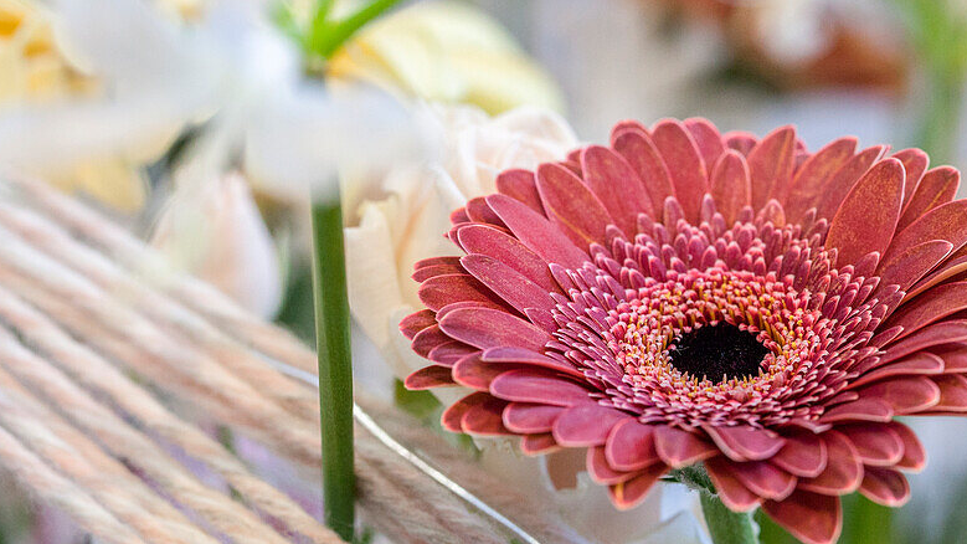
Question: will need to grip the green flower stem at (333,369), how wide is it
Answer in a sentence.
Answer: It measures about 0.2 inches.

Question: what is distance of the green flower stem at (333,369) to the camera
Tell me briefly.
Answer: About 8.1 inches.

